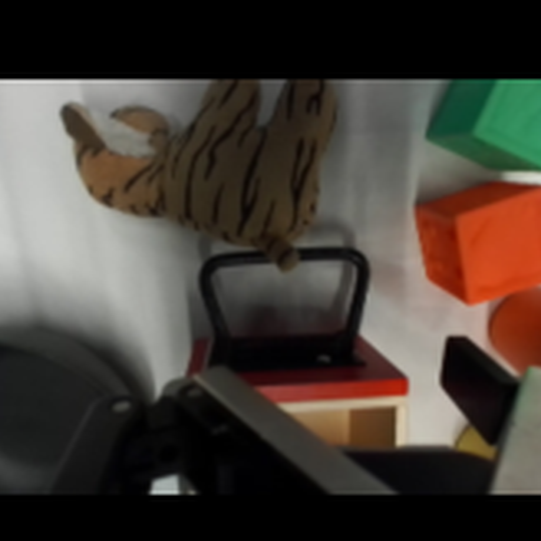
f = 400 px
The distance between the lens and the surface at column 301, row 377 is 21.7 cm.
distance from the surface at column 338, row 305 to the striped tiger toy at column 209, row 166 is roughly 14.1 cm
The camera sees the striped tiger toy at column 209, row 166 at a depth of 20.0 cm.
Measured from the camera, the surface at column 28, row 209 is 25.4 cm away.
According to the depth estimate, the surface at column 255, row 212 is 20.4 cm from the camera.
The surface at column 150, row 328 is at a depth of 27.9 cm.
